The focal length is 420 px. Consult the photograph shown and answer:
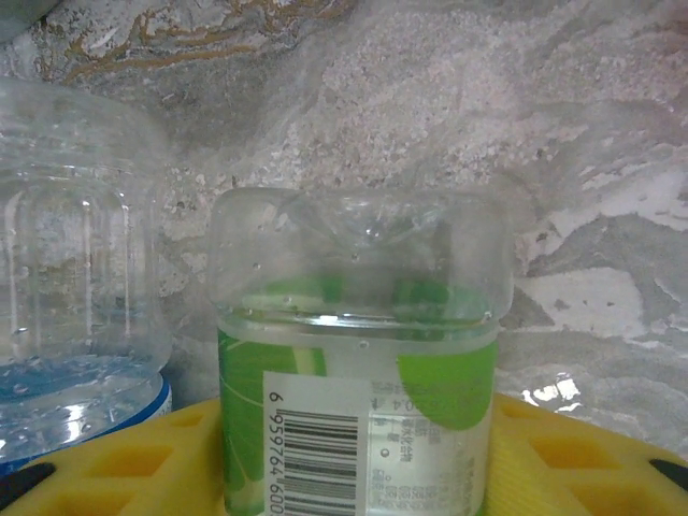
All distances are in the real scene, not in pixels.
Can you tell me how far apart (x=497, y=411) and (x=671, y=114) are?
0.301ft

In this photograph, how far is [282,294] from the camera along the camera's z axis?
0.216 ft

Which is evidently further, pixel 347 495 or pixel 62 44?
pixel 62 44

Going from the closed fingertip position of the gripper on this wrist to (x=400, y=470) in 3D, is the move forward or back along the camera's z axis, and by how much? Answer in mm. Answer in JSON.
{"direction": "back", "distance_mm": 28}

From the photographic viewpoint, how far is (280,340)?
0.067 metres

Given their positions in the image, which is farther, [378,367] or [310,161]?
[310,161]

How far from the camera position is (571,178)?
11.3cm

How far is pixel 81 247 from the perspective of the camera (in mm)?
134

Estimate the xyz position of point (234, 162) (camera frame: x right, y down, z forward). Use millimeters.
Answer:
(-33, -28, 124)

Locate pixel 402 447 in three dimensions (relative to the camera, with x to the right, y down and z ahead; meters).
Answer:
(0.009, 0.030, 0.065)

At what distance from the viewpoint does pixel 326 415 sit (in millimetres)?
67

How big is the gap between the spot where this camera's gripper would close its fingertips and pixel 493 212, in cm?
6.7

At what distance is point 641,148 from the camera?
0.362ft

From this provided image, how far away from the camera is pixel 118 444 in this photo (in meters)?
0.071

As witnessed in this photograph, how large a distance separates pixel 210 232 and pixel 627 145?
120 millimetres

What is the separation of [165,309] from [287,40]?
0.089 metres

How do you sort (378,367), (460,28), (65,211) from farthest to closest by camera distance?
(65,211)
(460,28)
(378,367)

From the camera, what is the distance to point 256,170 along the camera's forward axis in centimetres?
12.4

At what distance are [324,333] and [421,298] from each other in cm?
1.6

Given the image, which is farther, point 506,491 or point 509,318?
point 509,318

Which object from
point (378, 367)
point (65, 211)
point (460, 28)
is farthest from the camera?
point (65, 211)

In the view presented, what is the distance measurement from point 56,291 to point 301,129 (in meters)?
0.097

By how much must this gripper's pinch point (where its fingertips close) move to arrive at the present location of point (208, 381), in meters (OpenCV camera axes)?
(-0.045, 0.004, 0.041)

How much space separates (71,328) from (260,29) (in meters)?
0.112

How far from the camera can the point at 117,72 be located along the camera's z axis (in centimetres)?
12.5

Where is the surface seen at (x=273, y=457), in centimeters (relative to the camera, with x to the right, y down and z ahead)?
(-1.2, 3.3, 6.9)

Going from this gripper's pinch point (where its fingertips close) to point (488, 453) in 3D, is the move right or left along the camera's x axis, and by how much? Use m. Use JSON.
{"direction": "right", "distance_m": 0.026}
